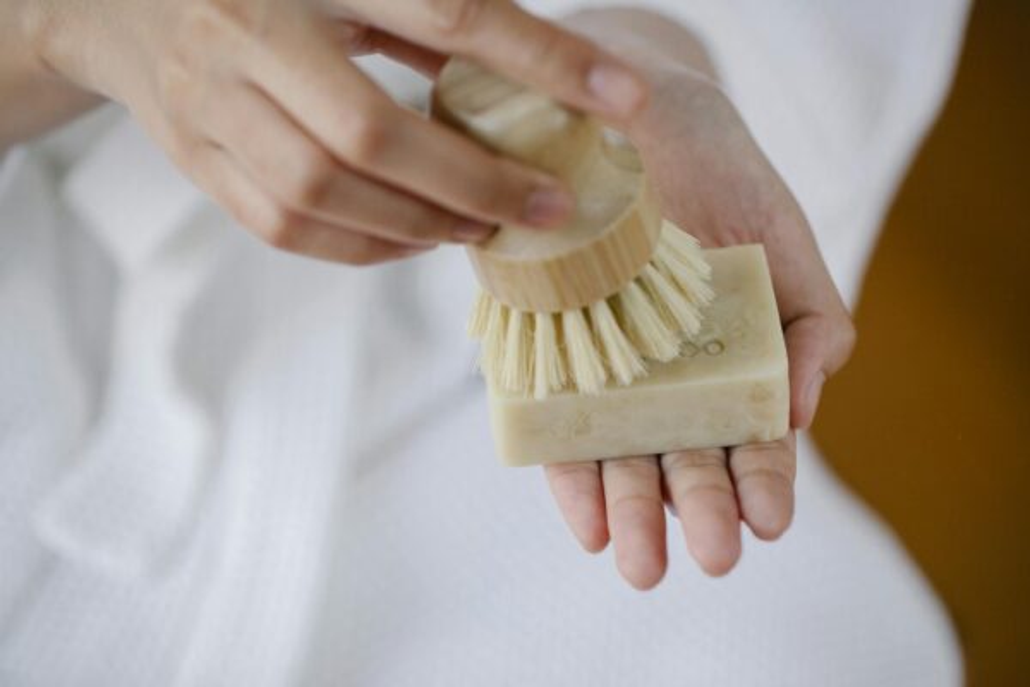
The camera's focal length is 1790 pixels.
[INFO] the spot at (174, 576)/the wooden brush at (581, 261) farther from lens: The spot at (174, 576)
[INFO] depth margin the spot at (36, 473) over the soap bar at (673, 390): 7.7 cm
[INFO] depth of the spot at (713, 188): 46.7 cm
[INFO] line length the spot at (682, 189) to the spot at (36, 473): 18.8 cm
